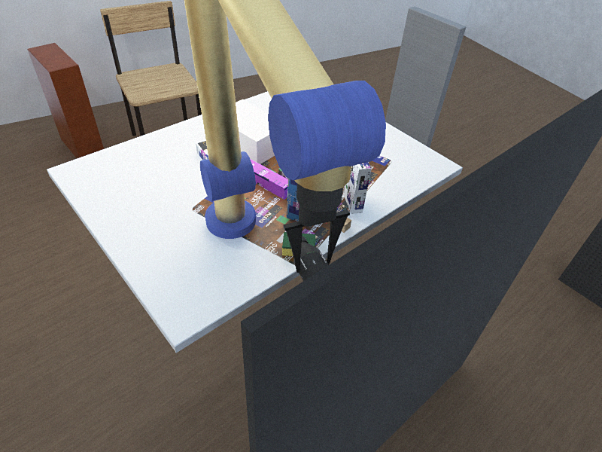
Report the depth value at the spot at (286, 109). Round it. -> 2 ft
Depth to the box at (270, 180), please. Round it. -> 5 ft
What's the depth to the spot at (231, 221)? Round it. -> 4 ft
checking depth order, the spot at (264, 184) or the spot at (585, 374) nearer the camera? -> the spot at (264, 184)
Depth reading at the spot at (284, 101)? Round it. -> 2 ft
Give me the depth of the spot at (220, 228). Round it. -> 4 ft
